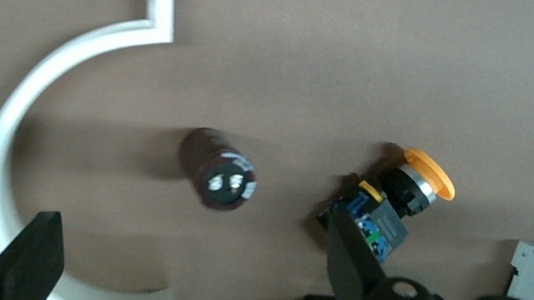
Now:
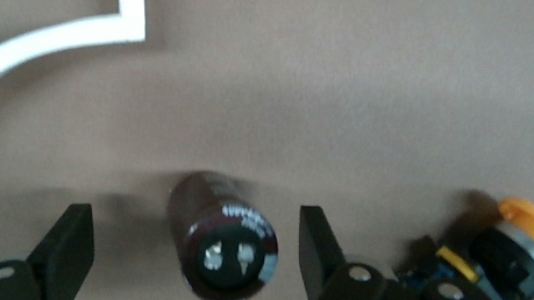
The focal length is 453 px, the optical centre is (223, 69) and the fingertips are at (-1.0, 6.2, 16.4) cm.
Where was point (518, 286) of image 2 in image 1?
[407, 204]
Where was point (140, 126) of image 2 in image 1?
[161, 97]
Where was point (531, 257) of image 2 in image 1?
[417, 187]
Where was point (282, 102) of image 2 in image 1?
[259, 81]
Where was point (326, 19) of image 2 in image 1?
[292, 22]
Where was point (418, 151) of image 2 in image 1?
[351, 116]
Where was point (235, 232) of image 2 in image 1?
[229, 168]
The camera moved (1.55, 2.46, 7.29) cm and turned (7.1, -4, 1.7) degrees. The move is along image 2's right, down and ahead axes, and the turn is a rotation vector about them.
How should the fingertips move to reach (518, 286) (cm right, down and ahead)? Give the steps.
In image 1: (407, 204)
Lens distortion: small
Corrected for the turn = (407, 204) rotated by (-7.1, 4, -1.7) degrees = (460, 267)
Parallax in x = 460 - 518 = -58 px
Pixels from centre = 460 - 223 = 237 px
Depth = (focal length * move right - pixels from centre * move ahead) / parallax = (453 * 1.55 - 237 * 7.29) / (-58) = (702.15 - 1727.73) / (-58) = -1025.58 / (-58) = 17.7 cm
Right of the camera: about 11.6 cm
Down from the camera: about 8.7 cm
Offset = (right, down, depth) - fingertips = (11.6, 8.7, 17.7) - (-1.0, 6.2, 16.4) = (12.6, 2.5, 1.3) cm
Is that point where the fingertips would close? no
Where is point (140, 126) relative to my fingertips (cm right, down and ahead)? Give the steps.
In image 1: (161, 97)
Lens distortion: small
Corrected for the turn = (161, 97) rotated by (-7.1, 4, -1.7) degrees = (194, 155)
Parallax in x = 194 - 140 = 54 px
Pixels from centre = 194 - 223 = -29 px
Depth = (focal length * move right - pixels from centre * move ahead) / parallax = (453 * 1.55 - (-29) * 7.29) / 54 = (702.15 - (-211.41)) / 54 = 913.56 / 54 = 16.9 cm
Right of the camera = (x - centre x) * depth / focal length = (140 - 223) * 16.9 / 453 = -3.1 cm
Down from the camera = (y - centre y) * depth / focal length = (126 - 69) * 16.9 / 453 = 2.1 cm
Offset = (right, down, depth) - fingertips = (-3.1, 2.1, 16.9) - (-1.0, 6.2, 16.4) = (-2.1, -4.1, 0.5) cm
Is that point where the fingertips would close? no
